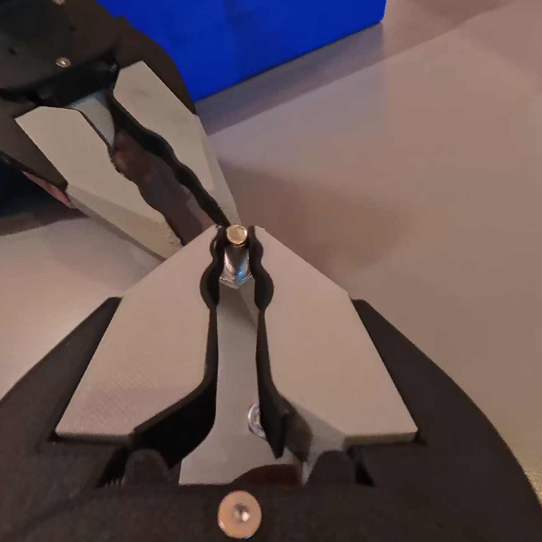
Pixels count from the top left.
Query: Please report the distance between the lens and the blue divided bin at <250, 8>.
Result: 274 mm, roughly.
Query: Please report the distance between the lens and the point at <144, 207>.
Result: 149 mm, roughly.
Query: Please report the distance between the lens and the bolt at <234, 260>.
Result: 142 mm, roughly.
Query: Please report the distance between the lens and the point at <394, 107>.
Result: 269 mm, roughly.
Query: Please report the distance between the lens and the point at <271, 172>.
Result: 257 mm, roughly.
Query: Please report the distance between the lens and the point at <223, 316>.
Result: 204 mm, roughly.
